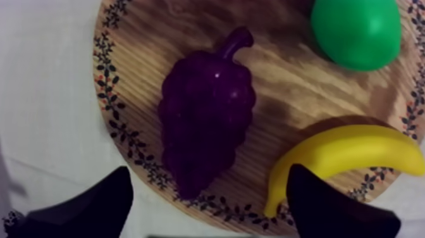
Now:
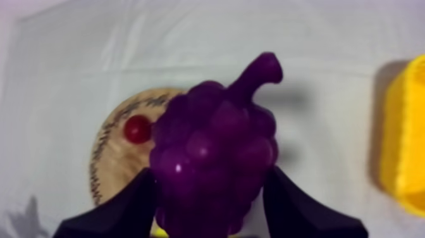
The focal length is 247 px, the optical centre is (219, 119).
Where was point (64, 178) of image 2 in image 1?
[36, 84]
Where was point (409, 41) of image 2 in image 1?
out of view
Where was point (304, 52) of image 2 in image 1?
out of view
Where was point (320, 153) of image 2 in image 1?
out of view
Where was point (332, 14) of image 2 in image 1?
out of view
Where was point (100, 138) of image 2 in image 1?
out of view
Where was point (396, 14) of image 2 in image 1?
out of view
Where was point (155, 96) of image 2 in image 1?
out of view
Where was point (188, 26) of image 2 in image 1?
out of view
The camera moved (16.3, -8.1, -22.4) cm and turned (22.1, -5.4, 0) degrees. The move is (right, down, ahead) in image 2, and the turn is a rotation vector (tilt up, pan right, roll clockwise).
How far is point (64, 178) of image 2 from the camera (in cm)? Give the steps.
Same point in image 1: (36, 84)
Lens distortion: too large to triangulate
Estimated depth ≈ 45.4 cm
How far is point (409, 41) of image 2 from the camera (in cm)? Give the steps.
Same point in image 1: out of view, so can't triangulate
Estimated depth ≈ 32.6 cm
